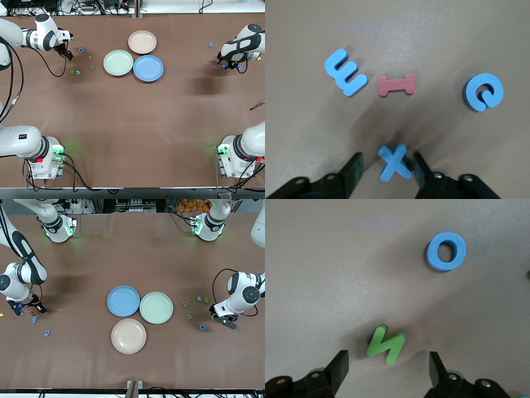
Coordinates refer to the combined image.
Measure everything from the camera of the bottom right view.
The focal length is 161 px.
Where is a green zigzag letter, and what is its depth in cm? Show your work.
Location: (386, 344)
Edge pixels: (371, 338), (400, 350)
Apparent size = √((400 - 371)² + (350 - 338)²) = 31 px
Physical size ≈ 3.0 cm
Distance from the camera = focal length × physical size / apparent size = 161 × 3.0 / 31 = 15.6 cm
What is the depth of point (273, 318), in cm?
16.1
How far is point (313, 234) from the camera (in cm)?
14.8
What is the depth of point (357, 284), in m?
0.15
